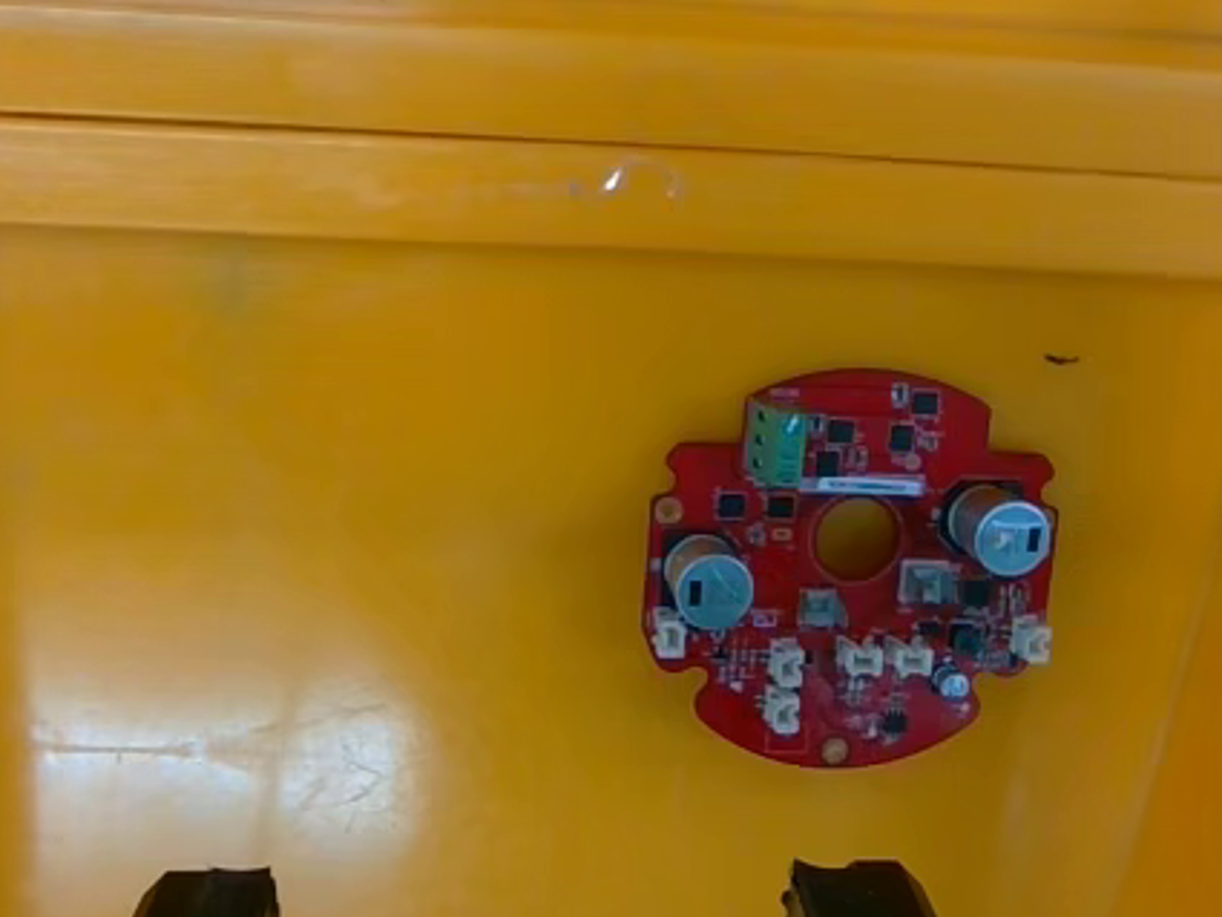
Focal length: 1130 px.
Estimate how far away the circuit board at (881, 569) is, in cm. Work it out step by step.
Physical size: about 9.0 cm
Endpoints: (648, 569), (1050, 569)
Size in the image = 1050 - 648 = 402 px
Depth = focal length * physical size / size in the image = 1130 * 9.0 / 402 = 25.3 cm
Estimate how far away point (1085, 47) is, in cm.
21.5
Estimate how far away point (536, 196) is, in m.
0.162
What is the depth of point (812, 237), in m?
0.166
